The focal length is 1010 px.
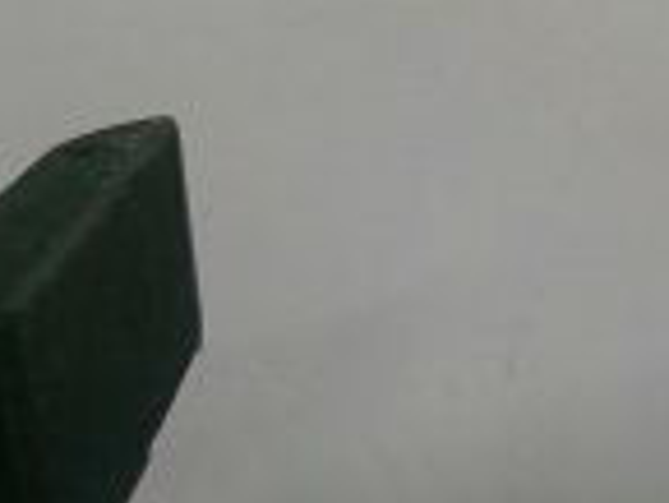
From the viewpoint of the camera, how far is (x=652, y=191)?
6.92 inches

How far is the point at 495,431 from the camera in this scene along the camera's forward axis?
143 mm

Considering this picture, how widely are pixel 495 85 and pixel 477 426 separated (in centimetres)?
8.0

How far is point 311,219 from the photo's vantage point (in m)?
0.173

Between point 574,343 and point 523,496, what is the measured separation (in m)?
0.028

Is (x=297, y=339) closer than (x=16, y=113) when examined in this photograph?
Yes

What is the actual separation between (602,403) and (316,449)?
1.67 inches

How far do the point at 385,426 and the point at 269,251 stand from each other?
0.128 ft

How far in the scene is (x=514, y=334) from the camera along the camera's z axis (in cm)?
15.5

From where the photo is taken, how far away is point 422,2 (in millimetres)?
218

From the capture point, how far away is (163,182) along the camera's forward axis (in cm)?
10.5

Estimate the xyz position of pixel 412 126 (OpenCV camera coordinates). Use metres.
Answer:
(0.015, -0.024, 0.190)

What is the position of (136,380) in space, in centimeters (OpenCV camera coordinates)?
(-1.8, 1.2, 9.6)

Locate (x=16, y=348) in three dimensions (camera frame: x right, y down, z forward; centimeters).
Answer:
(-2.2, 0.7, 7.5)

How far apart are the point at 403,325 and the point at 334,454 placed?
2.5cm

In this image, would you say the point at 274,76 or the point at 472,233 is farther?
the point at 274,76

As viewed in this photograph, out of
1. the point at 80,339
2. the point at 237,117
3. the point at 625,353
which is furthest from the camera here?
the point at 237,117

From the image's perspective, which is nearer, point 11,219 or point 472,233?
point 11,219

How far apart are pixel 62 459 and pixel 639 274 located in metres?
0.109

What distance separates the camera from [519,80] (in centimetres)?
19.9

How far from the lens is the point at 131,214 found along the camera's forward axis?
0.096 m

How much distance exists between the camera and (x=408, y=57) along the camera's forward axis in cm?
20.4

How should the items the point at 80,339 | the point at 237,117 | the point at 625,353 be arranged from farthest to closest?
1. the point at 237,117
2. the point at 625,353
3. the point at 80,339
